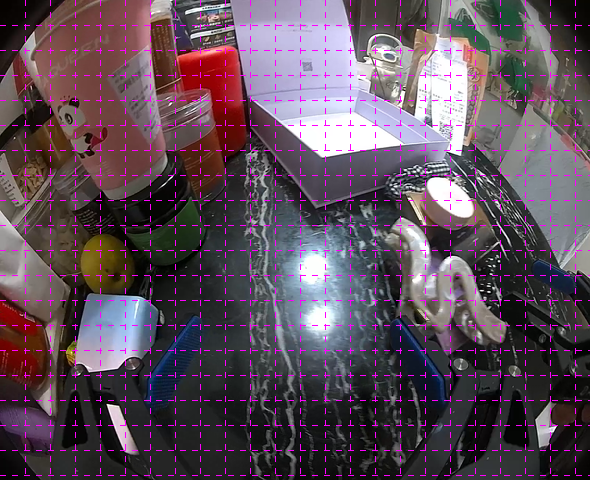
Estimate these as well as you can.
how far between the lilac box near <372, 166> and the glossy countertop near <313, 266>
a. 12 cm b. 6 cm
a. 12 cm
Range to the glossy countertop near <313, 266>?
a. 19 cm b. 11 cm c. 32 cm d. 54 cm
a. 19 cm
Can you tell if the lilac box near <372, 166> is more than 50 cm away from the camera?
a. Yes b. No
b. No
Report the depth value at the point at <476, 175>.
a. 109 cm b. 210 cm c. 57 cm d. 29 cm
d. 29 cm
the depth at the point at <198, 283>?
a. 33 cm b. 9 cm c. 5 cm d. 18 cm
d. 18 cm
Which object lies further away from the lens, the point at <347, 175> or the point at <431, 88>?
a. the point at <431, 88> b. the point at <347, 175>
a. the point at <431, 88>
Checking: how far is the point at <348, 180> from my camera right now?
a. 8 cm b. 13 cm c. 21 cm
c. 21 cm
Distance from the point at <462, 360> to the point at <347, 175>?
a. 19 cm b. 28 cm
a. 19 cm
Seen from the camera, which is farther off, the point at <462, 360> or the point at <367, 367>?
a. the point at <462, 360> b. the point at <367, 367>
b. the point at <367, 367>
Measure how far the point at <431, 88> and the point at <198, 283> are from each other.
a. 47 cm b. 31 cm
a. 47 cm
